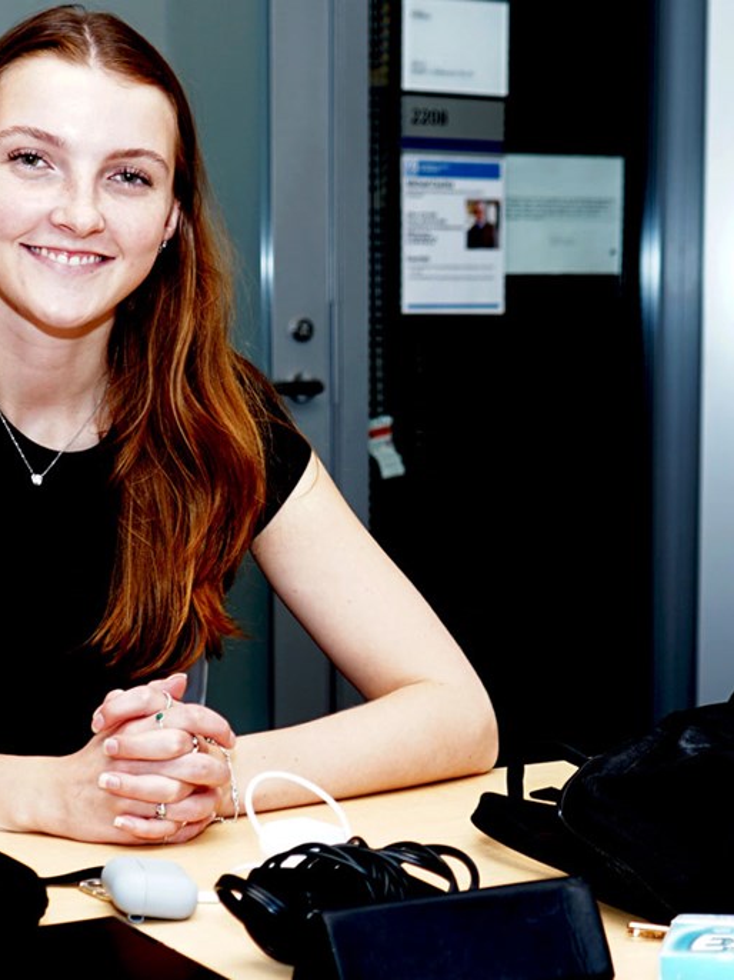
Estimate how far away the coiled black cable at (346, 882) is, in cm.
93.5
